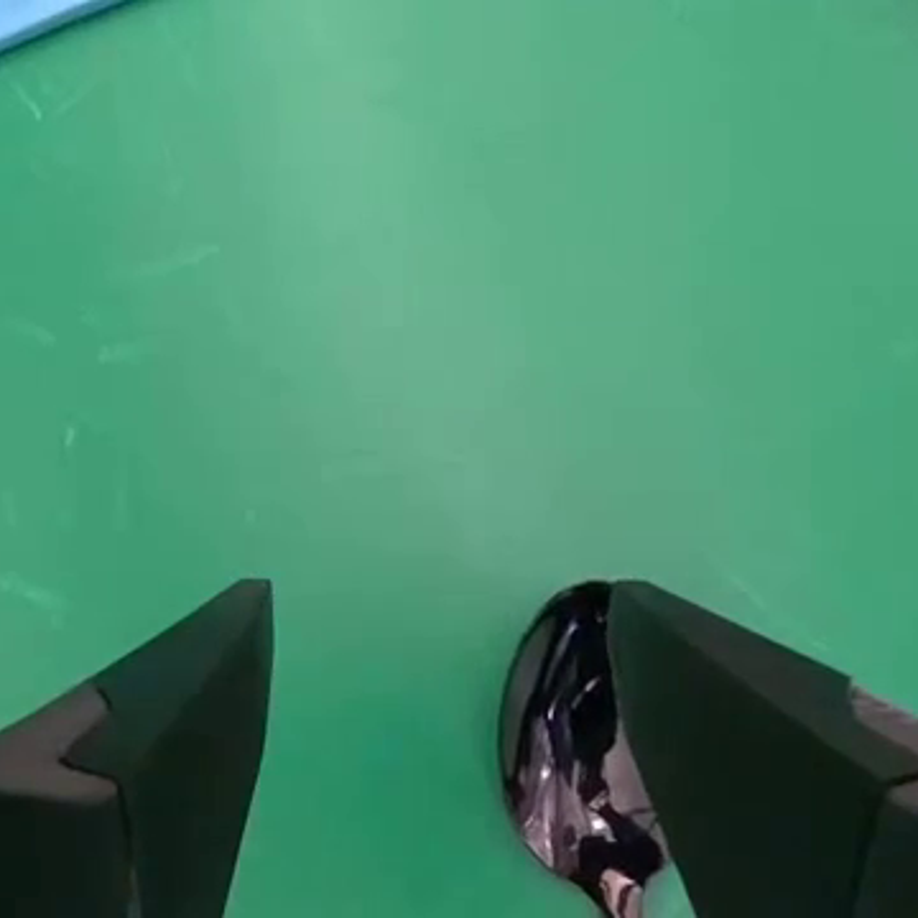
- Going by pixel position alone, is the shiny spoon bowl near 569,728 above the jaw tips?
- No.
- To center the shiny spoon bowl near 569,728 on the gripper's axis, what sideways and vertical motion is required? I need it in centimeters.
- Go 2.8 cm to the right and 4.5 cm down.
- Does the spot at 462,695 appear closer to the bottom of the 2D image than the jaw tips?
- Yes.
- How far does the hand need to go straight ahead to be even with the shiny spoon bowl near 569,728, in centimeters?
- 3.2 cm or so.
